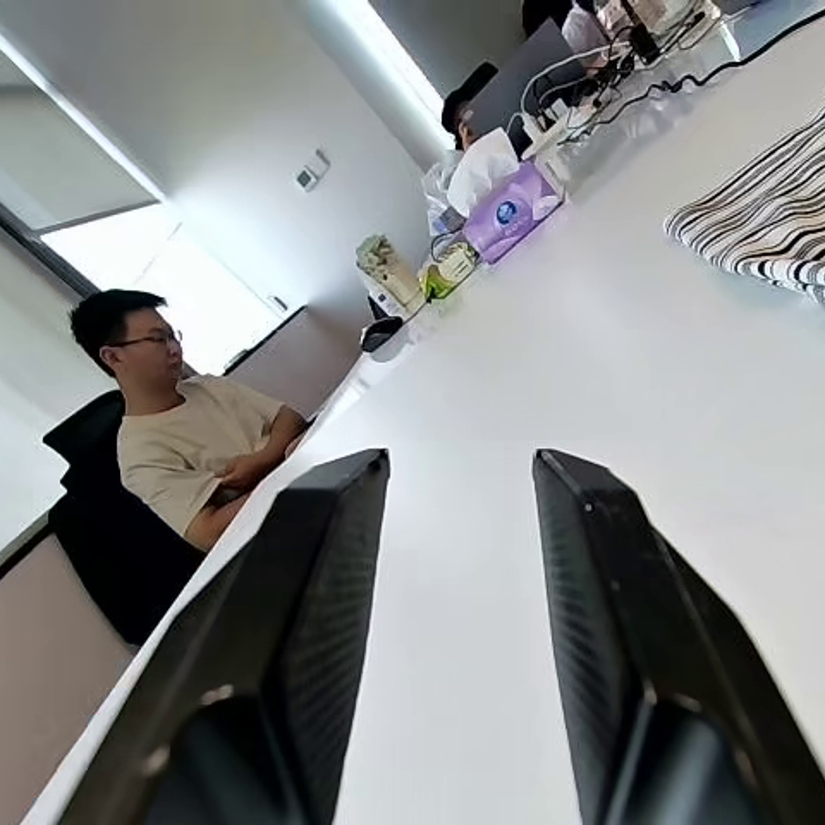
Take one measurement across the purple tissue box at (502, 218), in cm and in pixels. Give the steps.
Actual size: about 11.6 cm
Edge pixels: (472, 246), (545, 180)
Size in pixels = sqrt((545 - 472)^2 + (246 - 180)^2) = 98 px
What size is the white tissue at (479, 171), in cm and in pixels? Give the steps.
Actual size: about 10.2 cm
Edge pixels: (448, 200), (509, 144)
Size in pixels = sqrt((509 - 448)^2 + (200 - 144)^2) = 83 px
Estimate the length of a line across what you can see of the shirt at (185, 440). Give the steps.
Actual size: about 38.3 cm
Edge pixels: (136, 494), (236, 385)
Size in pixels = sqrt((236 - 136)^2 + (494 - 385)^2) = 148 px
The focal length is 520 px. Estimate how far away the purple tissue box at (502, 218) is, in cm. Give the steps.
Distance from the camera = focal length * actual size / size in pixels = 520 * 11.6 / 98 = 61.6 cm
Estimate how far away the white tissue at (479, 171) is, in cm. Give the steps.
Distance from the camera = focal length * actual size / size in pixels = 520 * 10.2 / 83 = 63.9 cm
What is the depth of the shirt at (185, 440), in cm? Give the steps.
Distance from the camera = focal length * actual size / size in pixels = 520 * 38.3 / 148 = 134.6 cm
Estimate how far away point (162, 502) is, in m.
1.220
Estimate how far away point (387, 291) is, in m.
1.051
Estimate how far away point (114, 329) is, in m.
1.170
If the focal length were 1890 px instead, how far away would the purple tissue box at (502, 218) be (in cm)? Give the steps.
Distance from the camera = focal length * actual size / size in pixels = 1890 * 11.6 / 98 = 223.7 cm
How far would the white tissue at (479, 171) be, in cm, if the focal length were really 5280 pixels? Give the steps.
Distance from the camera = focal length * actual size / size in pixels = 5280 * 10.2 / 83 = 648.9 cm
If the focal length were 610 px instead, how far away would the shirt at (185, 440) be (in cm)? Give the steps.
Distance from the camera = focal length * actual size / size in pixels = 610 * 38.3 / 148 = 157.9 cm
